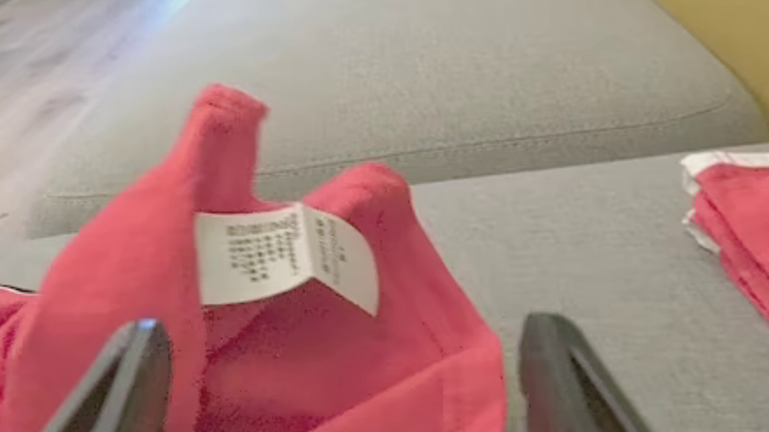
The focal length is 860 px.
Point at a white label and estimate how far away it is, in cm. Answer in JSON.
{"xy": [281, 247], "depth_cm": 23.5}
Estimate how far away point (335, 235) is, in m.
0.243
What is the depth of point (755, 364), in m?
0.265
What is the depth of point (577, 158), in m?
0.578
